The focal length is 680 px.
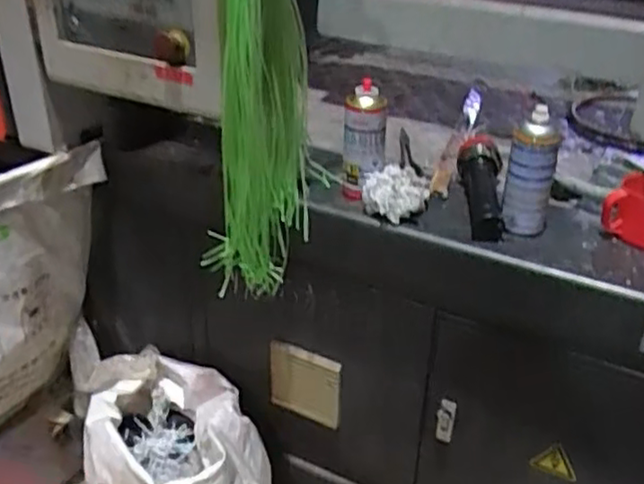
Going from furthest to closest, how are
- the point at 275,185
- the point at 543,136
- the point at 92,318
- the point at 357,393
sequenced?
the point at 92,318
the point at 357,393
the point at 275,185
the point at 543,136

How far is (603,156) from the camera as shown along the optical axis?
1.219 meters

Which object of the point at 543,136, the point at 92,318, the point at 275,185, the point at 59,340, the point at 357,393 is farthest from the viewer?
the point at 92,318

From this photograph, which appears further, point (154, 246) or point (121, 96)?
point (154, 246)

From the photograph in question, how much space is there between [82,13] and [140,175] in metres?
0.280

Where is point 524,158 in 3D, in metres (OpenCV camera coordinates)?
(0.268, -0.110, 0.889)

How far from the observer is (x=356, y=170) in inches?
39.29

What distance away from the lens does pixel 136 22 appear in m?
0.974

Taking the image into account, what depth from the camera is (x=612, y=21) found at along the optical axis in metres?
1.214

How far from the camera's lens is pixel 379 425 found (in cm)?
126.0

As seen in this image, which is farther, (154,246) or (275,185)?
(154,246)

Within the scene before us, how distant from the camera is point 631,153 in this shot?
118.8cm

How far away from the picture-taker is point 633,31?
125.8 centimetres

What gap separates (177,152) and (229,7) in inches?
10.37

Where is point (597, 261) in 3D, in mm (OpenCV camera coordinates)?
(371, 26, 897)

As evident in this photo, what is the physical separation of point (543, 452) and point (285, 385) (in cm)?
48.7

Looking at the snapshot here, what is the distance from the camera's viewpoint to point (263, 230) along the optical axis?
1101 millimetres

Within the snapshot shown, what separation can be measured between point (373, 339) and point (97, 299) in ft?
2.312

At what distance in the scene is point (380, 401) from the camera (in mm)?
1226

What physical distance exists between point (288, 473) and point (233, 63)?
84.1 centimetres

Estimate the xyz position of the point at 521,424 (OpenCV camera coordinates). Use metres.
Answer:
(0.323, 0.295, 1.086)

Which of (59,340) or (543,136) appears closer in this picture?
(543,136)

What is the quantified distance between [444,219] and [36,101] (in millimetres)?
770
